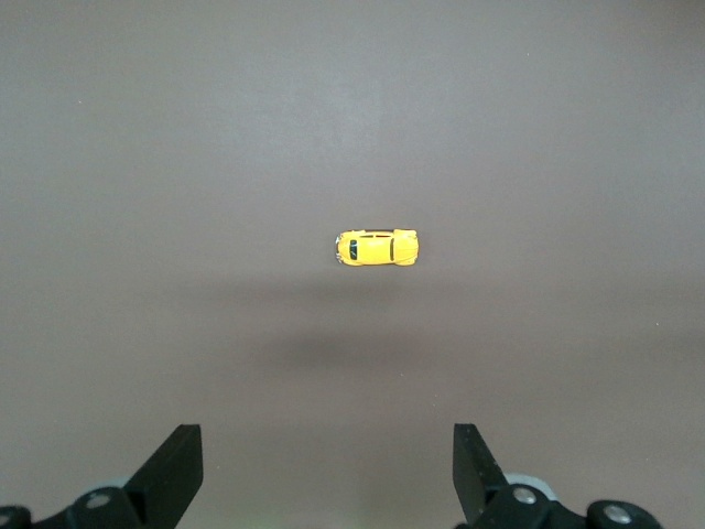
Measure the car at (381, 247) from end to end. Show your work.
Real size ≈ 10.8 cm
Opposite edges: (336, 247), (419, 247)
Size in the image = 419 − 336 = 83 px
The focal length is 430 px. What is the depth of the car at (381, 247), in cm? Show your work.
Distance from the camera = focal length × real size / size in the image = 430 × 10.8 / 83 = 56.0 cm
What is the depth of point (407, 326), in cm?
60.4
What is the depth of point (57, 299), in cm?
57.9
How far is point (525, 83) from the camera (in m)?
0.544
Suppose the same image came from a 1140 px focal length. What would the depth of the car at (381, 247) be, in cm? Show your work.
Distance from the camera = focal length × real size / size in the image = 1140 × 10.8 / 83 = 148.3 cm
